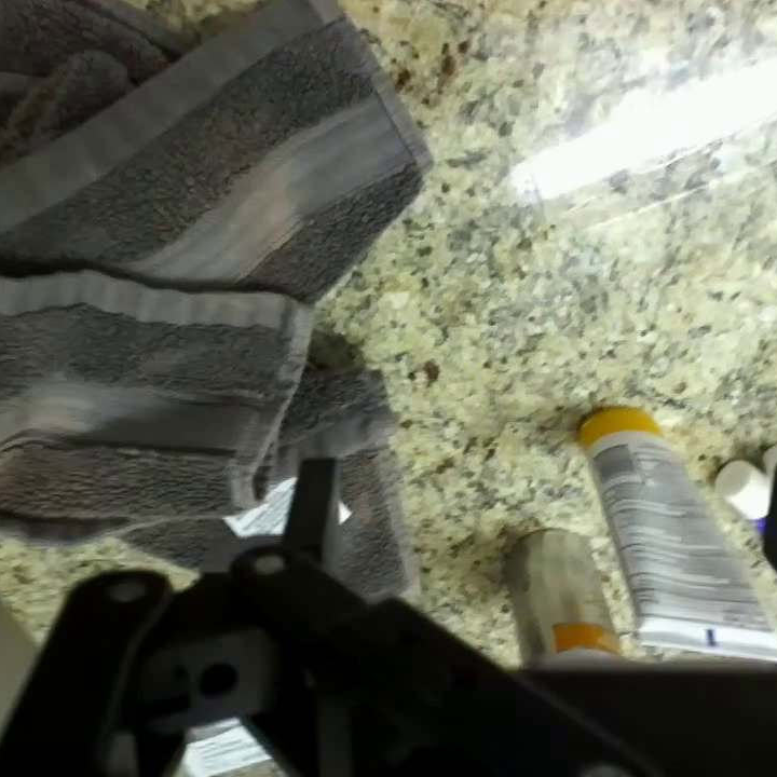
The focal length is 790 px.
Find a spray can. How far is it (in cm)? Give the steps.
Position in the image: (558, 582)
Endpoints: (514, 609), (602, 588)
Size in pixels = √((602 − 514)² + (609 − 588)²) = 90 px
Physical size ≈ 4.9 cm
Distance = focal length × physical size ÷ size in pixels = 790 × 4.9 ÷ 90 = 43.0 cm
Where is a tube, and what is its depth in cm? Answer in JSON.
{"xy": [670, 531], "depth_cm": 34.7}
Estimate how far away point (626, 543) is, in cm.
33.8
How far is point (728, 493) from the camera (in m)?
0.435
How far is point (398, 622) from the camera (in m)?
0.095
